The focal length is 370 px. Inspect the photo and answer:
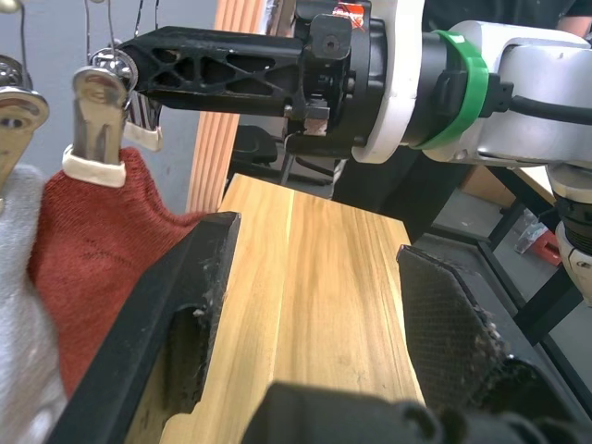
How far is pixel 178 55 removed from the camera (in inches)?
4.53

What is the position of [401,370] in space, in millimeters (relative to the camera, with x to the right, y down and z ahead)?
(99, 140, 338)

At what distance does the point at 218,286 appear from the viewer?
6.8cm

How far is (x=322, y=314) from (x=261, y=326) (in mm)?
65

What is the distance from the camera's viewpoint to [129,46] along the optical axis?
0.11 metres

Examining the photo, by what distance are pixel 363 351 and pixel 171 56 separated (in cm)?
31.5

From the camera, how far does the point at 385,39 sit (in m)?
0.13

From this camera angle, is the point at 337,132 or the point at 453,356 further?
the point at 337,132

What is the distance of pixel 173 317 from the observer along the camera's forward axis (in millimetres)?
60

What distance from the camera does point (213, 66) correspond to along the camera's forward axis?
4.70 inches

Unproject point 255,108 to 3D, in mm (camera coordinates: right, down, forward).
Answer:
(-14, -40, 130)

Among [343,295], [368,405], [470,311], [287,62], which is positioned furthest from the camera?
[343,295]

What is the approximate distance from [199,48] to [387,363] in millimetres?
318

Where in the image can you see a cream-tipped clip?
(95,115)

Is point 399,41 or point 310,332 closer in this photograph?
point 399,41

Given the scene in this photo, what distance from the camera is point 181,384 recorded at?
0.07 metres

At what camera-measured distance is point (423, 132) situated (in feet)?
0.49

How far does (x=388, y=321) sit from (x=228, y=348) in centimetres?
16.6
